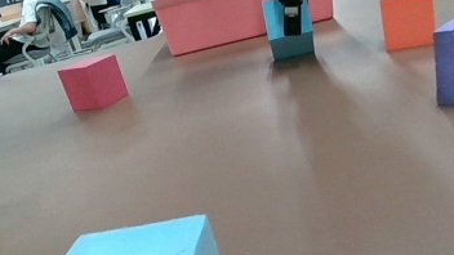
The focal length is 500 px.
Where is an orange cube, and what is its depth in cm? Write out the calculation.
Location: (406, 7)
Edge pixels: (382, 20), (434, 12)
Span in the image = √((434 - 382)² + (20 - 12)²) = 53 px
True span ≈ 6.0 cm
Distance = focal length × true span / span in the image = 500 × 6.0 / 53 = 56.6 cm
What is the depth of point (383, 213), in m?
0.296
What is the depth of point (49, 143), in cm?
59.8
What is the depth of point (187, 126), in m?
0.532
